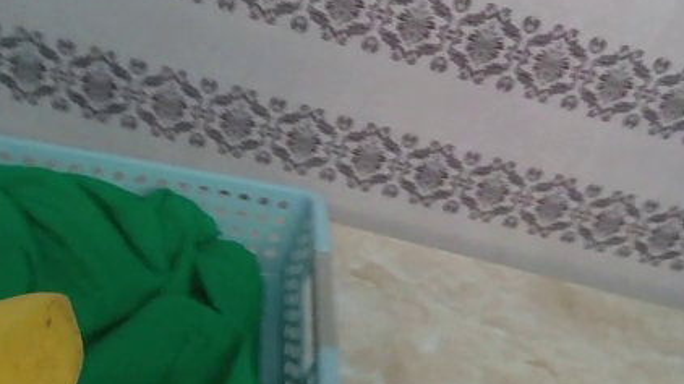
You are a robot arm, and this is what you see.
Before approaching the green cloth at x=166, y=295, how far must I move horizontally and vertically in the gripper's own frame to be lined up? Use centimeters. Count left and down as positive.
(12.5, 17.5)
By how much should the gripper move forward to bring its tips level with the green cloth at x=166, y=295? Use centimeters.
19.3
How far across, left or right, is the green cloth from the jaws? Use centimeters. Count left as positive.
12.5
